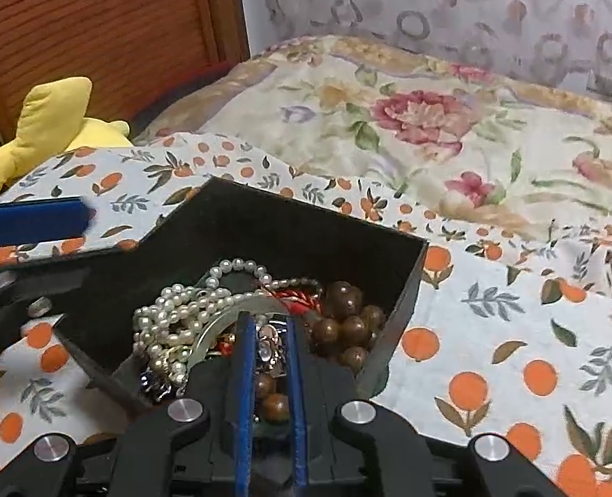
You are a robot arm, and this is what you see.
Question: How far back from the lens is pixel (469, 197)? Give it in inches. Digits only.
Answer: 29.2

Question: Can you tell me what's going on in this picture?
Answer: A black gripper with blue-edged jaws is over an open dark box of beaded jewelry, which sits on a fruit-patterned cloth with floral bedding behind it.

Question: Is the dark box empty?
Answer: No, it has jewelry in it.

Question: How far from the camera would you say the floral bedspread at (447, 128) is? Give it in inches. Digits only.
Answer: 36.8

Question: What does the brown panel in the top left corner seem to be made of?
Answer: Wood

